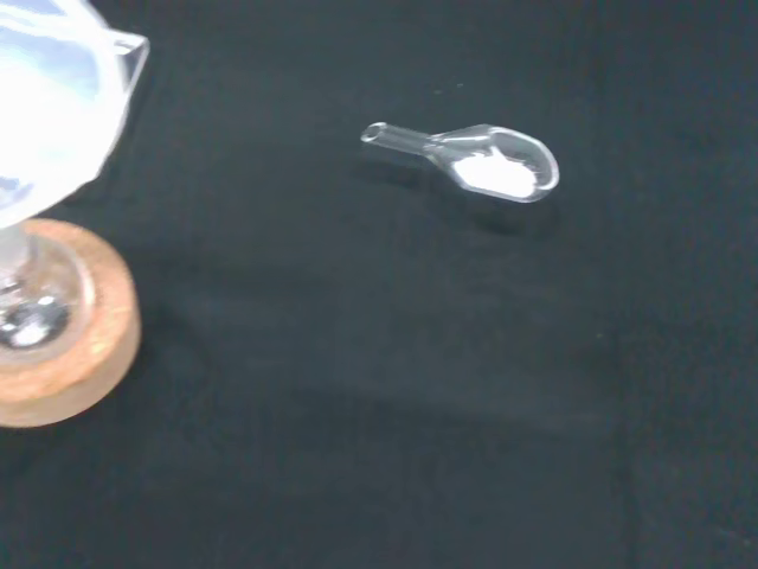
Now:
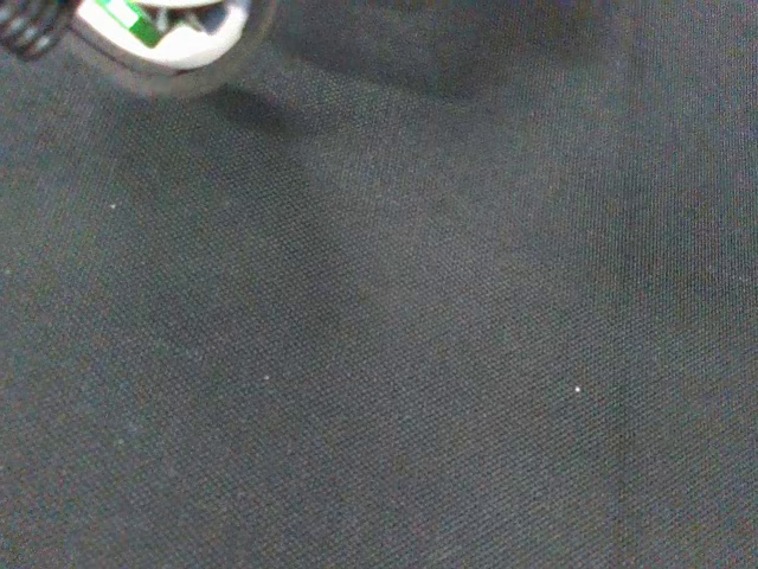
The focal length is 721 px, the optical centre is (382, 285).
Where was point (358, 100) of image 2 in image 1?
[516, 236]
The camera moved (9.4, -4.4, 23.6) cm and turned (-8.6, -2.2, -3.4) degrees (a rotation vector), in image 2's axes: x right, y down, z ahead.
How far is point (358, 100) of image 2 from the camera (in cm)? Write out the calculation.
In image 1: (516, 236)
Lens distortion: small
With the camera's turn undone = (516, 236) rotated by (8.6, 2.2, 3.4) degrees = (554, 134)
Disparity in x = 554 - 358 = 196 px
Pixels from centre = 554 - 382 = 172 px
Depth = (focal length * move right - pixels from centre * move ahead) / disparity = (721 * 9.4 - 172 * 23.6) / 196 = (6777.4 - 4059.2) / 196 = 2718.2 / 196 = 13.9 cm
